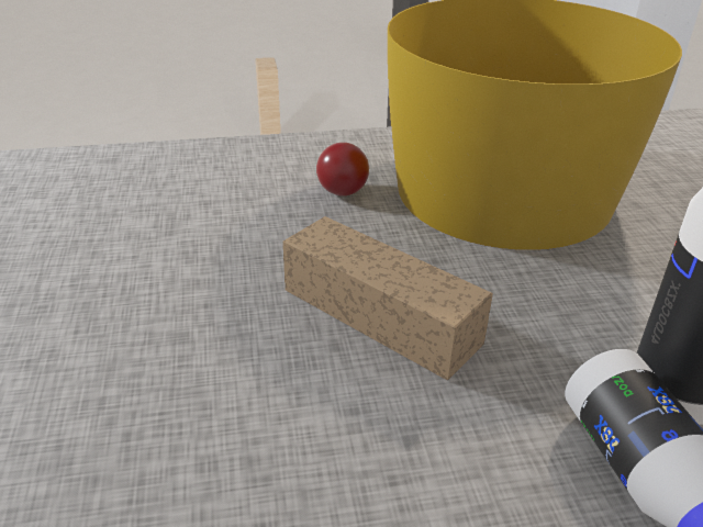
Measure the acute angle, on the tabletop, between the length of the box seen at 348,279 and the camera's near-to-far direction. 51°
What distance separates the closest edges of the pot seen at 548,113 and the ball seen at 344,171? 0.021 metres
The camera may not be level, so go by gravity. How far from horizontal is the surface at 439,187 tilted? 82°
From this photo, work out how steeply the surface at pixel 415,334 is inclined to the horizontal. 90°
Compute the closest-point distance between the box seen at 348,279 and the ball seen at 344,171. 0.082 metres
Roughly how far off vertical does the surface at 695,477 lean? 59°
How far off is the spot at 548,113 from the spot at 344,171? 0.167 metres
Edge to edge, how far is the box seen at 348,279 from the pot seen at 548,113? 0.082 metres
